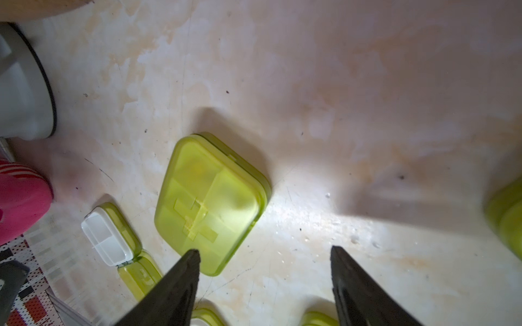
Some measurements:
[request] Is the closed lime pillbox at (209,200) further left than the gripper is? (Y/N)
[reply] Y.
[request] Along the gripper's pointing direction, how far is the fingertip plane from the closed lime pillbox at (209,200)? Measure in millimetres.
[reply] 34 millimetres.
